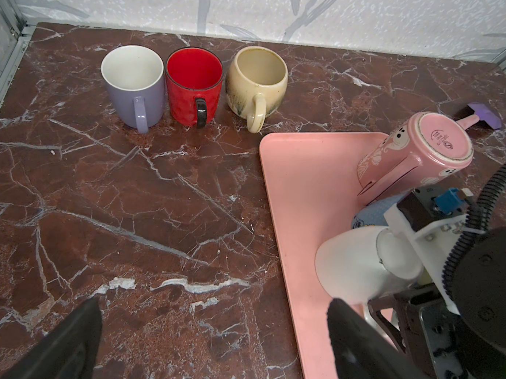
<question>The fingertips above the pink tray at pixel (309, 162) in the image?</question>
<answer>no</answer>
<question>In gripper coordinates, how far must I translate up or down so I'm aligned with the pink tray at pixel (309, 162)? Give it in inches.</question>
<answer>3.3in down</answer>
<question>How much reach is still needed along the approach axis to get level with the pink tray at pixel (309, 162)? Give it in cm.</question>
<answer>~32.2cm</answer>
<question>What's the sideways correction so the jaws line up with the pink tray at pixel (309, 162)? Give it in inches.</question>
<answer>6.4in to the right</answer>
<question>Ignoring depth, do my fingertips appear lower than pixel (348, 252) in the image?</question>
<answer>yes</answer>
